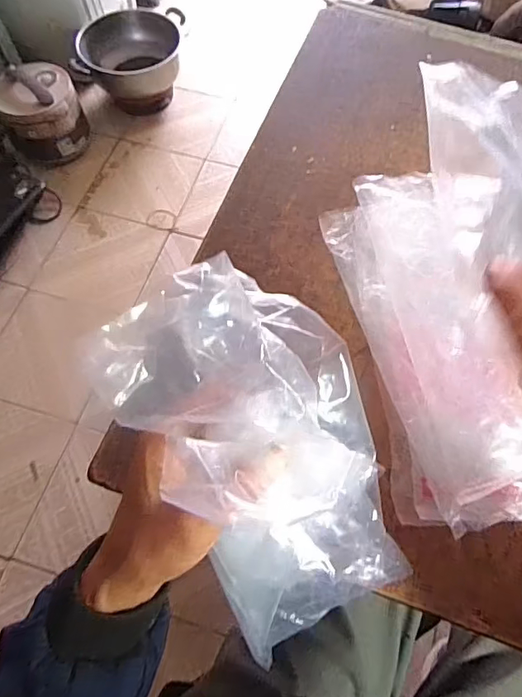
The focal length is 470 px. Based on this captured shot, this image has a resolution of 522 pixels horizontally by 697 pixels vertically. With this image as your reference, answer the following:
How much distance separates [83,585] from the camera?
302 mm

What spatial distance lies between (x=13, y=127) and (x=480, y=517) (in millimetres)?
1513

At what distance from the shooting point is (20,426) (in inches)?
46.40

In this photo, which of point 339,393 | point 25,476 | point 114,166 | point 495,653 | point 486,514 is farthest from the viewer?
point 114,166

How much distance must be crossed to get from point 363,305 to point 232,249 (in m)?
0.128

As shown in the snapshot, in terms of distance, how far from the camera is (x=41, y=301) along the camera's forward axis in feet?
4.181

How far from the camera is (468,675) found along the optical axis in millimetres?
588

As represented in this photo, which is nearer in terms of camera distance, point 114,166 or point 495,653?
point 495,653

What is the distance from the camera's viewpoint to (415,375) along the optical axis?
35.9cm

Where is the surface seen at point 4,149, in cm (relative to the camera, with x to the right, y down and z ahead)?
(-77.3, -60.6, 140.7)

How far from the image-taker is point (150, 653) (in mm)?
332

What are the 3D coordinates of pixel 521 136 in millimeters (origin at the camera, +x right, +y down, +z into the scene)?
(197, -160, 337)

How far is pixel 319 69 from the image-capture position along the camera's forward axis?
508mm

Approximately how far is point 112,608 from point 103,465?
0.305 ft

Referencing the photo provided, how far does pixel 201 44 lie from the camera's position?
5.513 ft

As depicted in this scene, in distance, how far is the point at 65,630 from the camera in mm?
297

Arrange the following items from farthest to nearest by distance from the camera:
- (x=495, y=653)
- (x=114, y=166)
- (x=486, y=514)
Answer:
(x=114, y=166) > (x=495, y=653) > (x=486, y=514)

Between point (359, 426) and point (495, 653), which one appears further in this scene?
point (495, 653)

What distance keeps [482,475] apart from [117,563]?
0.811 ft

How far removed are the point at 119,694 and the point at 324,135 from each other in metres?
0.487

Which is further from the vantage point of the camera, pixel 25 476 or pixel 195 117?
pixel 195 117

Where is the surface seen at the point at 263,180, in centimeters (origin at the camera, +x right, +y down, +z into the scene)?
(0.3, -16.5, 44.9)

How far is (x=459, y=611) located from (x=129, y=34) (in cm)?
170.6
